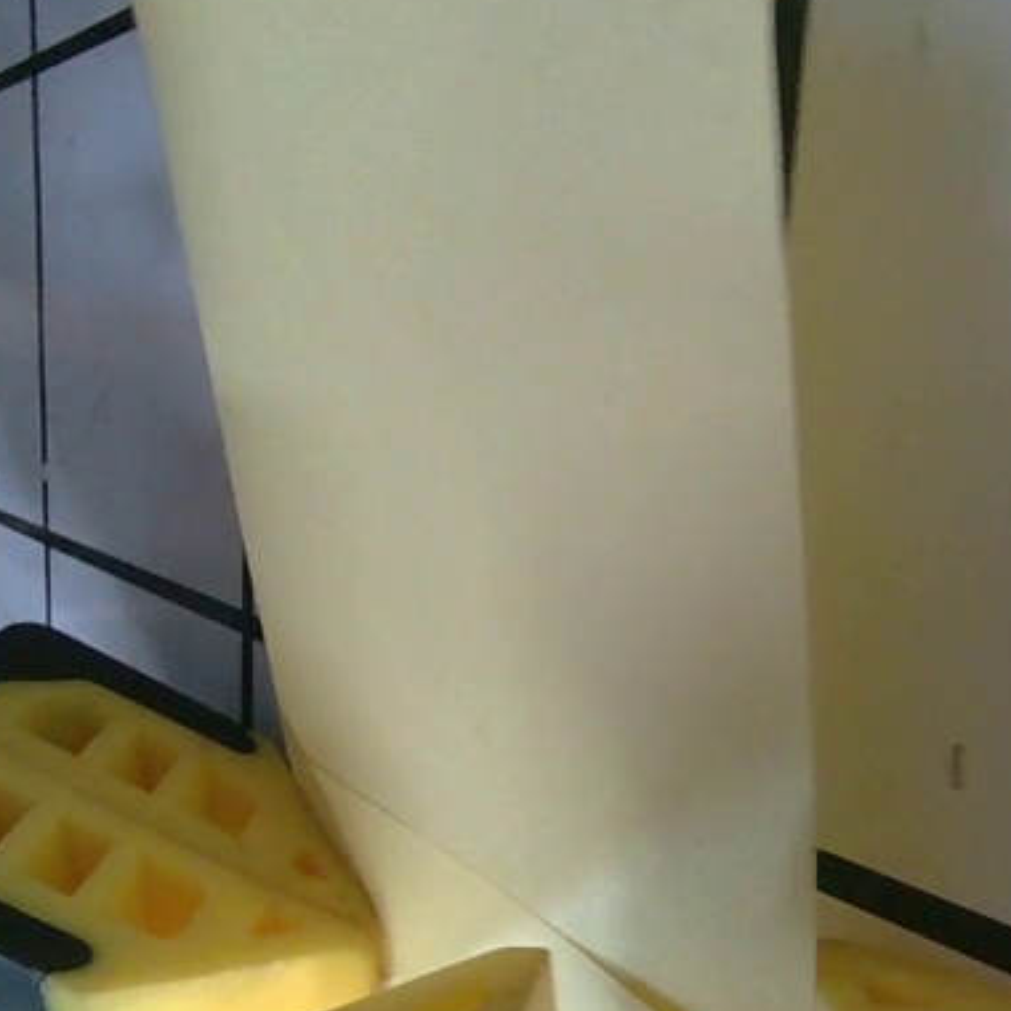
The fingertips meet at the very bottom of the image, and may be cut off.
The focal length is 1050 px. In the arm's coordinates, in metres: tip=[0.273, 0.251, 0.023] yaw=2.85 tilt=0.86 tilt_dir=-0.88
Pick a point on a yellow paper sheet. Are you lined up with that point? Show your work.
Yellow paper sheet: at (477, 187)
Going straight down, the gripper lands at: (717, 976)
Error right in the picture ~ -0.020 m
Error up in the picture ~ 0.077 m
Picture right, in the arm's axes = (cos(yaw), sin(yaw)) = (cos(2.85), sin(2.85)) = (-0.958, 0.287)
Picture up, in the arm's axes = (-sin(yaw), cos(yaw)) = (-0.287, -0.958)
Move = error right * picture right + error up * picture up = -0.020 * (-0.958, 0.287) + 0.077 * (-0.287, -0.958) = (-0.003, -0.080) m
Goal = tip + move = (0.273, 0.251) + (-0.003, -0.080) = (0.270, 0.171) m
Distance to move = sqrt((-0.003)**2 + (-0.080)**2) = 0.080 m
Lined up (within 0.02 m)? 0.080 >= 0.02, so no
